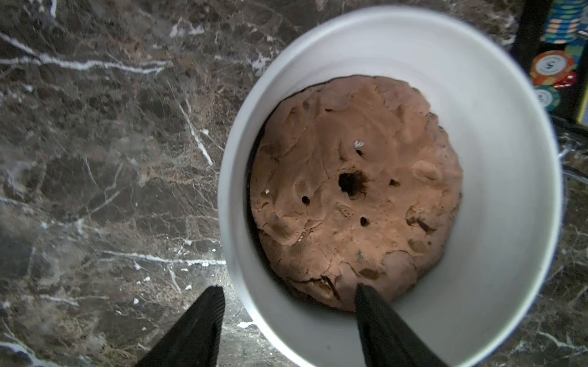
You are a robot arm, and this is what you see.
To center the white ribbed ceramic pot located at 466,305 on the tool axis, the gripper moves 5 inches to the right and 2 inches down.
